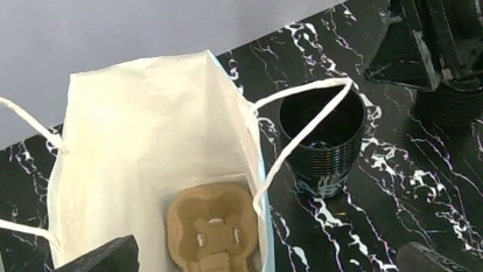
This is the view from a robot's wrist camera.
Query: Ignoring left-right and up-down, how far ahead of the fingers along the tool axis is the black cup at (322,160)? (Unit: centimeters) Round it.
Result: ~24 centimeters.
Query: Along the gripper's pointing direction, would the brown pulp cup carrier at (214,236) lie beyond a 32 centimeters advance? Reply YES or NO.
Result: NO.
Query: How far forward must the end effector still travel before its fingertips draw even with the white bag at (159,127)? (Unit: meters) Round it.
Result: ~0.24 meters.
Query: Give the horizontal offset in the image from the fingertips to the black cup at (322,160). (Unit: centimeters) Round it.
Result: Right 5 centimeters.
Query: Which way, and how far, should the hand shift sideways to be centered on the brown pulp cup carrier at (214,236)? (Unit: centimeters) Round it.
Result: Left 7 centimeters.
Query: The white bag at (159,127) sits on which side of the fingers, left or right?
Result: Left.
